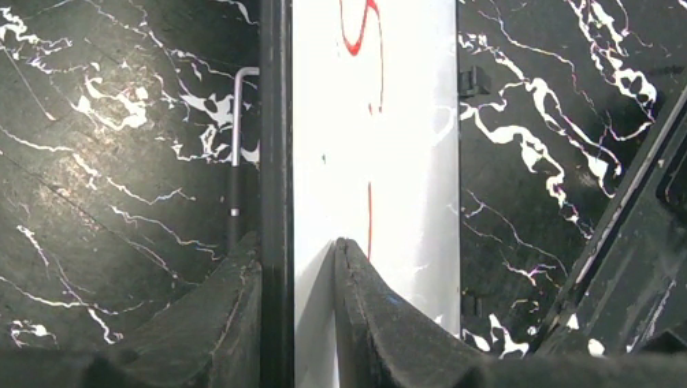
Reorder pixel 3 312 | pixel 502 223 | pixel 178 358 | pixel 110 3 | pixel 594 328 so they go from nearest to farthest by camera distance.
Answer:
pixel 178 358 → pixel 3 312 → pixel 110 3 → pixel 502 223 → pixel 594 328

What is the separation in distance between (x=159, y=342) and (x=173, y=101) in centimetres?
29.3

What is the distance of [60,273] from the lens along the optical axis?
0.328 metres

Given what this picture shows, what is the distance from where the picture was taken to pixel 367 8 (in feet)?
0.601

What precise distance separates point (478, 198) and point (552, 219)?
64 mm

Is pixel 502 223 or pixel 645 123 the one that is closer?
pixel 502 223

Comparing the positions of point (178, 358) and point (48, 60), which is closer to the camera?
point (178, 358)

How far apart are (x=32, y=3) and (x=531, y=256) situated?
0.369m

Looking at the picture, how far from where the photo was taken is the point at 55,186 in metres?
0.327

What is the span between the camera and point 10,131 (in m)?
0.320

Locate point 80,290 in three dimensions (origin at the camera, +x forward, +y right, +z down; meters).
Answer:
(0.331, -0.151, 0.055)

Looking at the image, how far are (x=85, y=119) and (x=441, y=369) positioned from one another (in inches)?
12.42

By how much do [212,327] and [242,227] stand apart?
28.2 cm

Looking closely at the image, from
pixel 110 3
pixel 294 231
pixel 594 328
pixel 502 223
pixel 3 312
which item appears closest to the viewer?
pixel 294 231

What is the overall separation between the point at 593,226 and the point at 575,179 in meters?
0.038

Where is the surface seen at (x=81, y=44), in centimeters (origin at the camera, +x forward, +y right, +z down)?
(33.3, -15.3, -8.7)

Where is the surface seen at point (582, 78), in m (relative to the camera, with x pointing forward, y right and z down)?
(0.458, 0.182, -0.088)

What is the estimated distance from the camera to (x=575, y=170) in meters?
0.454

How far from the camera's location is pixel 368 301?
100 mm

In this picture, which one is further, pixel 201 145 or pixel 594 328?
pixel 594 328

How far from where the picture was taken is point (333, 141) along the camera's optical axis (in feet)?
0.482

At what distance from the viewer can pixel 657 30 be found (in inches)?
19.10

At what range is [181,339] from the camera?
81mm
